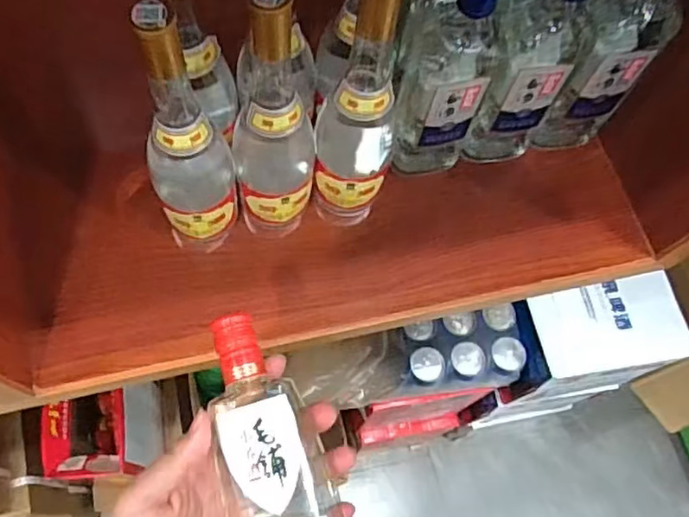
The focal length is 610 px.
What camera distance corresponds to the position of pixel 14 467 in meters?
1.008

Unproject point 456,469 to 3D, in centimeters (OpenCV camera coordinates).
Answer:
(27.7, 53.4, 154.5)

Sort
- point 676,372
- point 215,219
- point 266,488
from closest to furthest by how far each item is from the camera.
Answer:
point 266,488
point 215,219
point 676,372

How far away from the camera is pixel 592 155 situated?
2.226ft

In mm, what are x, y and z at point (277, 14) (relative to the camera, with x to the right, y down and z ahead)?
(-44, -156, 393)

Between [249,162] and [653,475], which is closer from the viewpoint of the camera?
[249,162]

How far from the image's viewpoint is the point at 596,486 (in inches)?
61.06

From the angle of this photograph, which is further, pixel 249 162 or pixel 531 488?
pixel 531 488

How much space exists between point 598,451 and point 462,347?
812 millimetres

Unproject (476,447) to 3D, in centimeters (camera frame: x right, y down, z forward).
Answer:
(33.1, 48.3, 156.5)

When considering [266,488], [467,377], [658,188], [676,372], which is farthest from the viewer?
[676,372]

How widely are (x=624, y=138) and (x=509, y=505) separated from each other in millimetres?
1165

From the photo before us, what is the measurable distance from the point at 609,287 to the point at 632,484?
806 mm

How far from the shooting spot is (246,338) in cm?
35.6

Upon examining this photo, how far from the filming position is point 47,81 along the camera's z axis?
1.798ft

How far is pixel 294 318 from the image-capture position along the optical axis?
58.6 centimetres

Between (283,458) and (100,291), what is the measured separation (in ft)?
1.081

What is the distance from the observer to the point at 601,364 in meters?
1.016

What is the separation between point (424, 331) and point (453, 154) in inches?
15.89

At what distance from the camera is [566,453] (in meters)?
1.569

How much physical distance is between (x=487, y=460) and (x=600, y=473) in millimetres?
277

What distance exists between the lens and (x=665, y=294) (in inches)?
38.93

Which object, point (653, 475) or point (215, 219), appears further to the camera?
point (653, 475)
